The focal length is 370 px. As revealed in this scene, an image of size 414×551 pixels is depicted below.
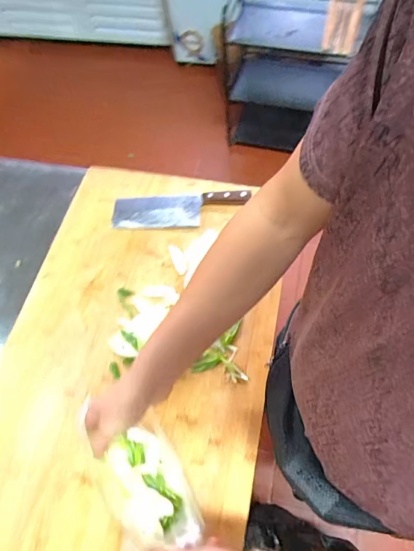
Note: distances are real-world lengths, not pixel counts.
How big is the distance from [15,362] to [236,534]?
0.51 m

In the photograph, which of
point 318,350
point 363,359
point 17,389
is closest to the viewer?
point 363,359

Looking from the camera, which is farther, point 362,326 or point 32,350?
point 32,350

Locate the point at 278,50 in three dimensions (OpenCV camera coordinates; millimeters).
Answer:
(313, -984, 1564)

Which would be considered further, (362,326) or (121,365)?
(121,365)

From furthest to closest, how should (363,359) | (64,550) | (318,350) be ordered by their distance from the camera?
1. (64,550)
2. (318,350)
3. (363,359)

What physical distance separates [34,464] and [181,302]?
0.46m

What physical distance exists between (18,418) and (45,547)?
0.700ft

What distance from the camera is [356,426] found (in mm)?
340

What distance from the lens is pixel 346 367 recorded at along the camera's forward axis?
34.1cm

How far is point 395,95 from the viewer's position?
8.56 inches

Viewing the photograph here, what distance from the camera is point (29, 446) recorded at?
690 millimetres

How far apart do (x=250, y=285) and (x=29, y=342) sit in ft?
1.75

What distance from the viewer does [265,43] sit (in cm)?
153.7

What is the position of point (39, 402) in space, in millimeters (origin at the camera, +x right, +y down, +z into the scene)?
(-310, 236, 722)

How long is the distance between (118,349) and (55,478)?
0.23 m

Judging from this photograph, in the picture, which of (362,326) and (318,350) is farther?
(318,350)

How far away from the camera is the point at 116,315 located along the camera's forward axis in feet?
2.53

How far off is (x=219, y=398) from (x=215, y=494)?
0.15 meters

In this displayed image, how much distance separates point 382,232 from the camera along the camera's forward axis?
264 mm

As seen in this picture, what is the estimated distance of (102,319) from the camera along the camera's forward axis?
77.3cm

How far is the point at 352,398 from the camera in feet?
1.11

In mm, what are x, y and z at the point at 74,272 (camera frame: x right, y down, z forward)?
(-284, -8, 827)
